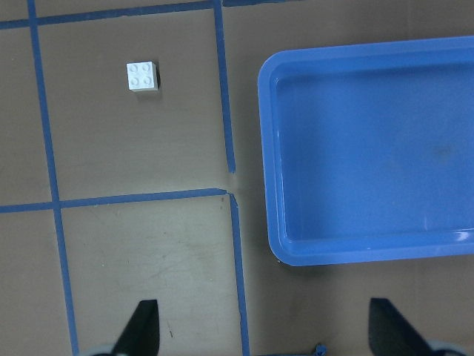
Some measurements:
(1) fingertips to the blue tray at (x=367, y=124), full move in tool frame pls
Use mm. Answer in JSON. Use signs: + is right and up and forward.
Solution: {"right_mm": 152, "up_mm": 96, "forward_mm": 300}
